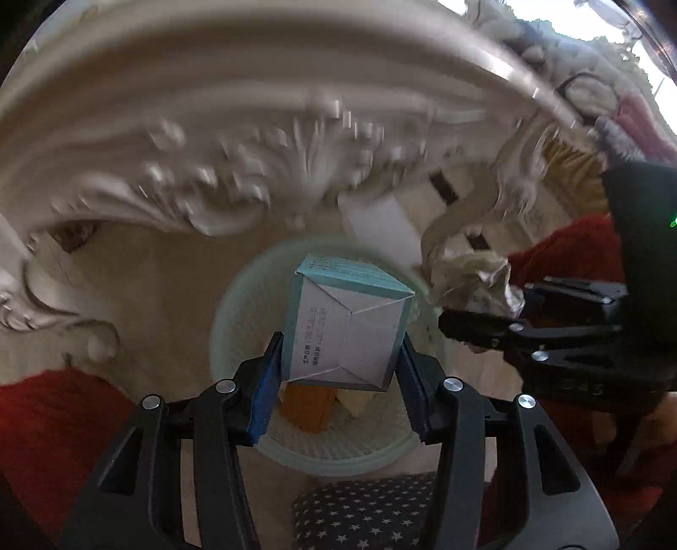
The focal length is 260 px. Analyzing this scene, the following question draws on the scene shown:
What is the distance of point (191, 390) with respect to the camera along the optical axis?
378 mm

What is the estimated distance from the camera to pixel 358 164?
0.21m

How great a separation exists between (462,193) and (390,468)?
86.0cm

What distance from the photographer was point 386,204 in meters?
0.69

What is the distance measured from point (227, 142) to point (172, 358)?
41.8cm

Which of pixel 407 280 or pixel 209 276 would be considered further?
pixel 209 276

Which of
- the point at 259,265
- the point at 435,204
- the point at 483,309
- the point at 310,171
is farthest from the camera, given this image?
the point at 435,204

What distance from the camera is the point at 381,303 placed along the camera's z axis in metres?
0.10

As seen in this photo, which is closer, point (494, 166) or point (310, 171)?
point (310, 171)

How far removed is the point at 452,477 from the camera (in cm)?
4.1

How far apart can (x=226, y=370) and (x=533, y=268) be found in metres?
0.36

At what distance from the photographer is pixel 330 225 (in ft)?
1.99

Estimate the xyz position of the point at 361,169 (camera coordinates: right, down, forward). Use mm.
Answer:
(21, -93, 215)

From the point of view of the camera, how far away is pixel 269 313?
32.8 centimetres

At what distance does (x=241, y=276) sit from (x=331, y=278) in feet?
0.61

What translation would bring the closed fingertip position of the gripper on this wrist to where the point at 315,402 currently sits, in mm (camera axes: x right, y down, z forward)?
(-30, 136, 186)

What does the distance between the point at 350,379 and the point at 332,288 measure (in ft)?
0.13

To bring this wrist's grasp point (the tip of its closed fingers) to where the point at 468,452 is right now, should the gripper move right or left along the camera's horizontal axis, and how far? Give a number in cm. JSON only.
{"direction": "right", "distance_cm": 3.2}

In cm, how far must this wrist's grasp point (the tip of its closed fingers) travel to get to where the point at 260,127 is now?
13.8

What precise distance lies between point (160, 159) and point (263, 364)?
15.1 cm

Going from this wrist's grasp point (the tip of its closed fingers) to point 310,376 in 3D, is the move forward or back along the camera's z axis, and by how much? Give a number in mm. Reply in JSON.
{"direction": "back", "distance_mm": 32}

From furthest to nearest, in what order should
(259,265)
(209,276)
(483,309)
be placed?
(209,276) → (259,265) → (483,309)

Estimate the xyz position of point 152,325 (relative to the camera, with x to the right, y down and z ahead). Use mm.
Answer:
(-362, 100, 406)

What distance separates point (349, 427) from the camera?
307 millimetres

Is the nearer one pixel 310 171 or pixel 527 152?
pixel 310 171

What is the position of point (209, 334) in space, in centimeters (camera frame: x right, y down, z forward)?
(-23.8, 11.0, 43.4)

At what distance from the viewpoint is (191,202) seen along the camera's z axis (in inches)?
6.86
